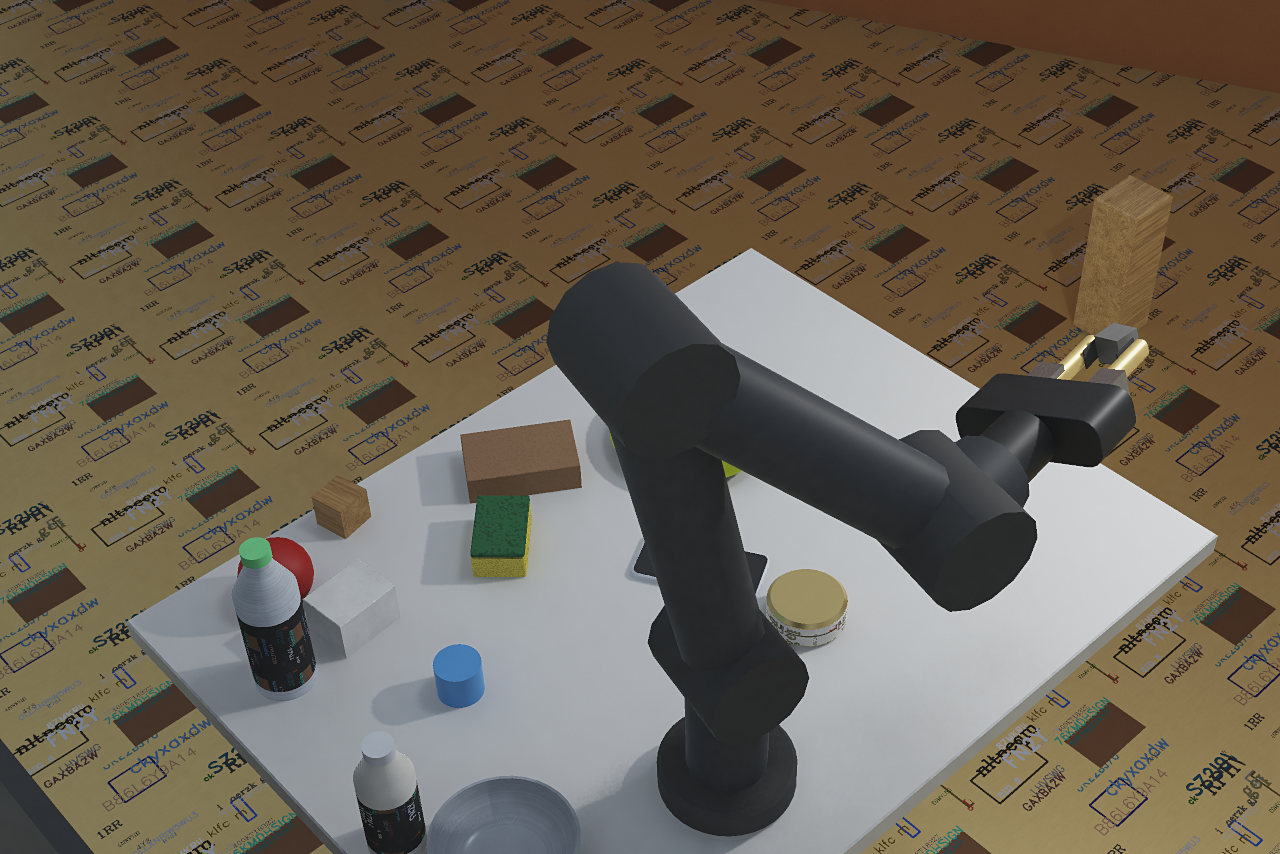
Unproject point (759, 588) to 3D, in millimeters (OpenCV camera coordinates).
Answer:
(128, 173, 1966)

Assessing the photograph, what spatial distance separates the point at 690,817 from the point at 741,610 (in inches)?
10.87

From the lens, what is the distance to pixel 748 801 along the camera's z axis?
1730 mm

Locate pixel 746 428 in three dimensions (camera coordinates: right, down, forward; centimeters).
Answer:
(8.0, 0.1, 137.5)

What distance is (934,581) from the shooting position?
145.0cm

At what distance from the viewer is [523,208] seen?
3.844 meters

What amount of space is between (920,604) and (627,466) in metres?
0.631

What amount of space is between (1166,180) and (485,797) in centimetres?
259.4

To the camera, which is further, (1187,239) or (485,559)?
(1187,239)

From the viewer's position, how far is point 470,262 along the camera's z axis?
3713mm

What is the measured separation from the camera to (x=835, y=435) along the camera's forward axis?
1409mm

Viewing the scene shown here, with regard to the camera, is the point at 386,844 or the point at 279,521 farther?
the point at 279,521

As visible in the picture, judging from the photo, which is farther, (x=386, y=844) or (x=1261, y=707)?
(x=1261, y=707)

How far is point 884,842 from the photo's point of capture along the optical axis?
266.9cm

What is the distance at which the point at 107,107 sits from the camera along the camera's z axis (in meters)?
4.177

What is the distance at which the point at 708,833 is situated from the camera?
5.712ft

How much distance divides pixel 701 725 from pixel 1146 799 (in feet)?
4.167
